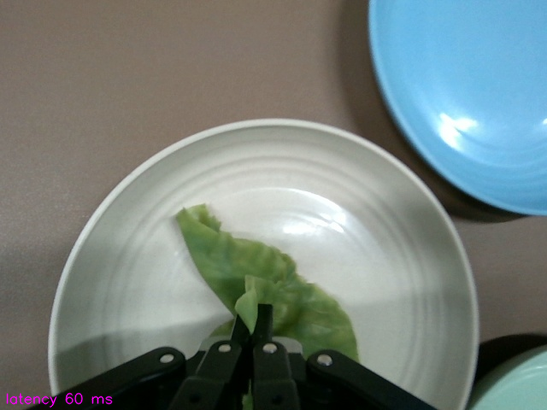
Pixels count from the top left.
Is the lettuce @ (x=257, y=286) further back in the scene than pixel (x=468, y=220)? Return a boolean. false
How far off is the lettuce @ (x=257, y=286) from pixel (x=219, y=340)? approximately 0.032 metres
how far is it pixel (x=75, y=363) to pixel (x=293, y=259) approximately 0.107 metres
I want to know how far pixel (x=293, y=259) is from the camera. approximately 0.166 metres
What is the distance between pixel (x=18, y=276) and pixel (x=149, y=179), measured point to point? approximately 0.080 metres
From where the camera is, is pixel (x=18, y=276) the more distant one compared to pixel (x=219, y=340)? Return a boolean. true
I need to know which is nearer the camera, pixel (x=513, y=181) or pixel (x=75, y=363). pixel (x=75, y=363)
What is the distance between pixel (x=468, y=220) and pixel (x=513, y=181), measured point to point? approximately 0.031 metres
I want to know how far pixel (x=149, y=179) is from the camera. approximately 0.147 metres
